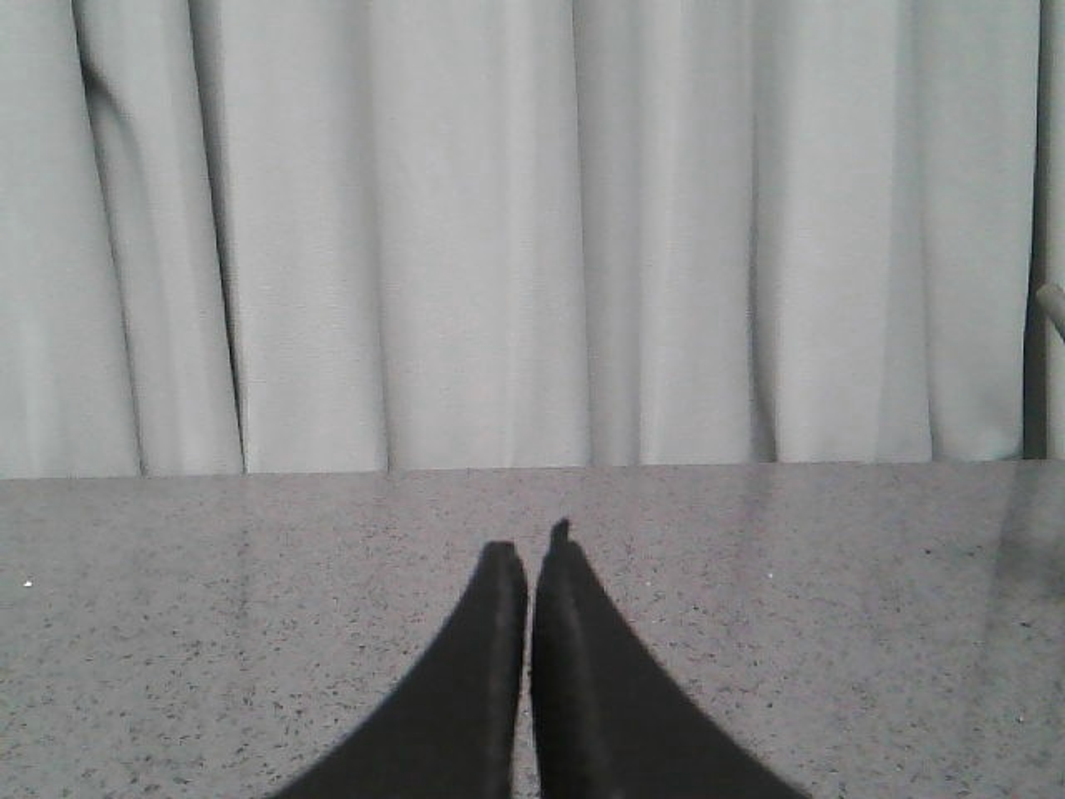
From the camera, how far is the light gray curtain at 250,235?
568 mm.
